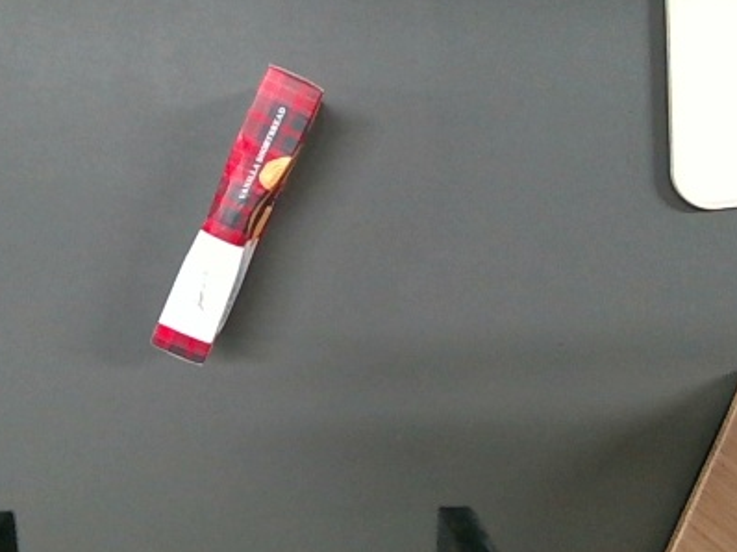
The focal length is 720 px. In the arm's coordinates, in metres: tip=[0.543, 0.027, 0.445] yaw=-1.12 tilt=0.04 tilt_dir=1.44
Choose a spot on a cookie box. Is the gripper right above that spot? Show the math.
Cookie box: pixel (239, 208)
Spot straight below the gripper: (277, 271)
Error right in the picture ≈ -0.021 m
Error up in the picture ≈ 0.057 m
Picture right, in the arm's axes = (cos(yaw), sin(yaw)) = (cos(-1.12), sin(-1.12)) = (0.436, -0.900)
Picture up, in the arm's axes = (-sin(yaw), cos(yaw)) = (0.900, 0.436)
Move = error right * picture right + error up * picture up = -0.021 * (0.436, -0.900) + 0.057 * (0.900, 0.436) = (0.042, 0.044) m
New position = tip + move = (0.543, 0.027) + (0.042, 0.044) = (0.585, 0.071) m
Distance to move = sqrt(0.042^2 + 0.044^2) = 0.061 m
Lined up (within 0.02 m)? 0.061 >= 0.02, so no
